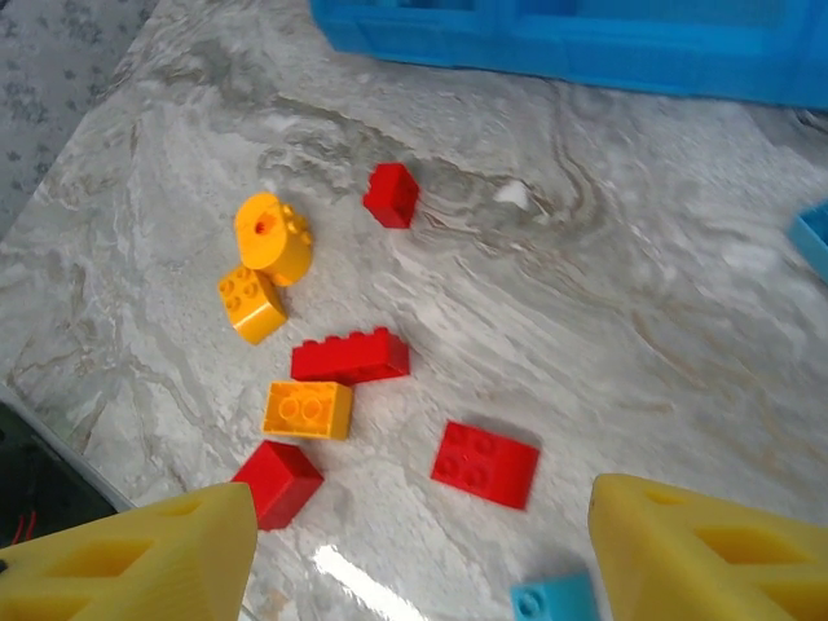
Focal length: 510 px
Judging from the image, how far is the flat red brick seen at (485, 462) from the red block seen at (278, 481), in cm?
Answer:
11.3 cm.
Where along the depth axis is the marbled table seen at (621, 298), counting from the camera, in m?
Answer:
0.269 m.
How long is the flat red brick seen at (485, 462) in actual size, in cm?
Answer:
4.9 cm.
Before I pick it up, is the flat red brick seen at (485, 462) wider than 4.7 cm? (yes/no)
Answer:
No.
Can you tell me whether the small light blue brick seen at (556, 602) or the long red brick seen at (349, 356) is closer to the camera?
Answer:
The small light blue brick.
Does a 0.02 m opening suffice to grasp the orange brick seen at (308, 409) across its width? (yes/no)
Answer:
No.
